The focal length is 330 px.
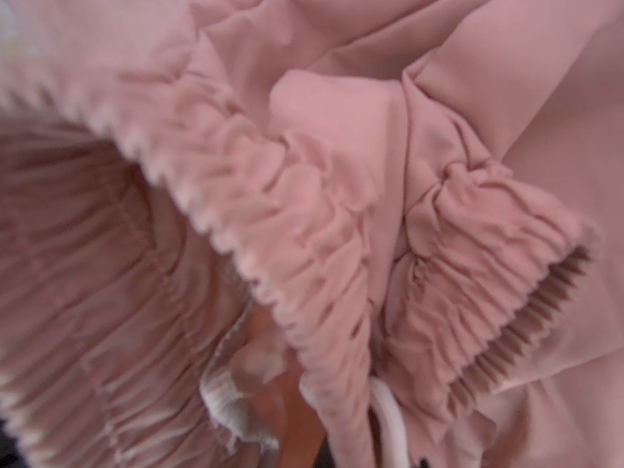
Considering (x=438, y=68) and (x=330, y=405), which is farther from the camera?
(x=438, y=68)

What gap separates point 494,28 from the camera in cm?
8.1

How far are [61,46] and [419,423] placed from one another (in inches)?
8.35

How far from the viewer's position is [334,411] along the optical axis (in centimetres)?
6.8

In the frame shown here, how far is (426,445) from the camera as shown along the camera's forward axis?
9.4 centimetres

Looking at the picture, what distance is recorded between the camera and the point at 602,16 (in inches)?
2.96

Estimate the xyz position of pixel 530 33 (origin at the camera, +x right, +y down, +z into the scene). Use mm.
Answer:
(56, -48, 79)

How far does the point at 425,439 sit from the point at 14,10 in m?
0.252

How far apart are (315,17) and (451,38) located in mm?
44

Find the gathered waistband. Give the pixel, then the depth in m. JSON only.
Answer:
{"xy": [347, 438], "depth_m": 0.067}

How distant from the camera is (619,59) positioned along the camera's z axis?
0.264ft

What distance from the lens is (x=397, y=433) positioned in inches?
2.93

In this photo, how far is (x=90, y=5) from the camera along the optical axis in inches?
6.63

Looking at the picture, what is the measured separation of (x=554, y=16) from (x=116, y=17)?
0.562 feet

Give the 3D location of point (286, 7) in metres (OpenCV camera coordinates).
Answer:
(-0.007, -0.066, 0.107)

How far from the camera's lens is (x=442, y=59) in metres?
0.088
